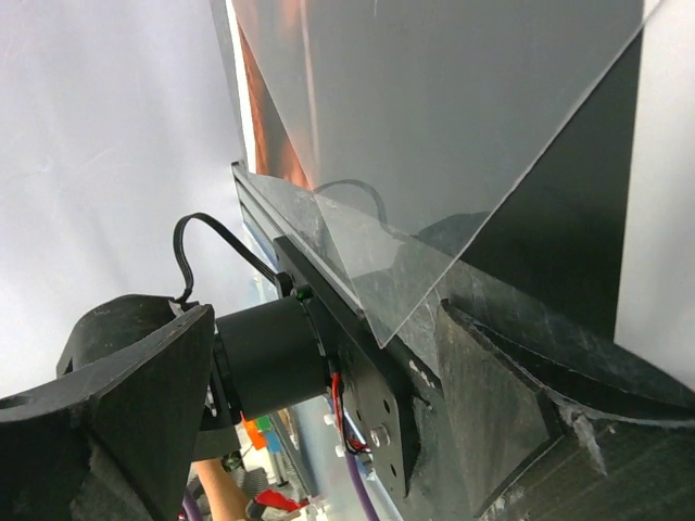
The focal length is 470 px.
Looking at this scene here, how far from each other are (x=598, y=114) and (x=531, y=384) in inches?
1.88

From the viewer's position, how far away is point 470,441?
112mm

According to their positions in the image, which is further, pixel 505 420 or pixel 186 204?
pixel 186 204

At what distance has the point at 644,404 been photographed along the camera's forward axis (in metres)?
0.07

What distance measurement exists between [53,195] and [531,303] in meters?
0.51

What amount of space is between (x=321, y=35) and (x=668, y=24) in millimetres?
138

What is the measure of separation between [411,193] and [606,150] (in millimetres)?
75

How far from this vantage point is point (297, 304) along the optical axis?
273mm

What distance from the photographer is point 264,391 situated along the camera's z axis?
0.823 ft

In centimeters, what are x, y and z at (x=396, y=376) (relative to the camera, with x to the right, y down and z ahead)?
(2.1, 4.9, 20.0)

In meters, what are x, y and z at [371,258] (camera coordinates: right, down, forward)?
(0.010, -0.001, 0.201)

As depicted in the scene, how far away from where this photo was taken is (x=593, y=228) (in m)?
0.09

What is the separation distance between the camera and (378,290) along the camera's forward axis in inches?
7.96

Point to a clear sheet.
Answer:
[438,121]

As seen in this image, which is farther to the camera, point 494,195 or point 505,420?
point 494,195

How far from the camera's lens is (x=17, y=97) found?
427 mm

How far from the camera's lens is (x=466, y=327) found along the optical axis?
119mm

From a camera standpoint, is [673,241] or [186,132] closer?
[673,241]
